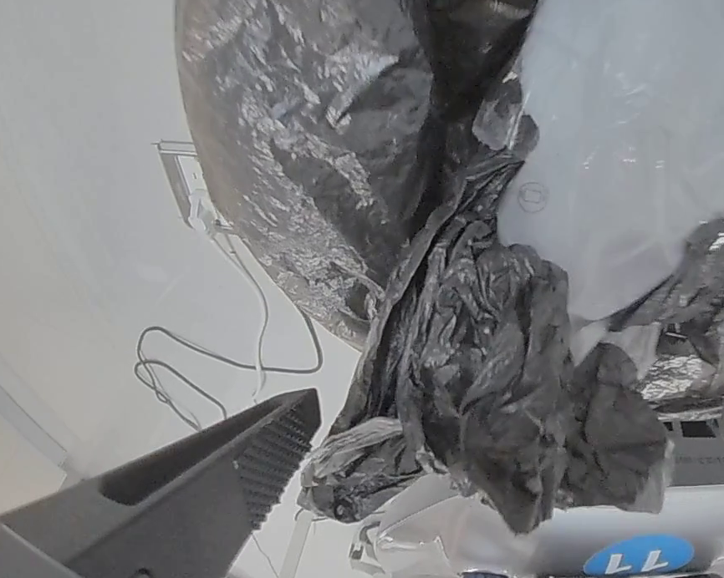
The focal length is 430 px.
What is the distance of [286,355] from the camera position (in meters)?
0.698

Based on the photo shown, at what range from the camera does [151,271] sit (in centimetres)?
66.6

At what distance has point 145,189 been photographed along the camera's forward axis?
54.0 centimetres

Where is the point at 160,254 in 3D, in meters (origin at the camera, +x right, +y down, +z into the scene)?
(-0.286, -0.039, 0.625)

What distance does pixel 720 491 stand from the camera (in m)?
0.273

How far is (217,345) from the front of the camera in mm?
752

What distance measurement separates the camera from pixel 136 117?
1.520 feet

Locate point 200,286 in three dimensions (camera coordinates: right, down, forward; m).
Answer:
(-0.232, 0.001, 0.642)

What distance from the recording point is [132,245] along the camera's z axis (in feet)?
2.092

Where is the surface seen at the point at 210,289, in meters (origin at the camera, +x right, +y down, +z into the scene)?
(-0.216, 0.005, 0.640)

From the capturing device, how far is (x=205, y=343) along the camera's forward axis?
0.764 meters

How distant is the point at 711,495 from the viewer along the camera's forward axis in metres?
0.276
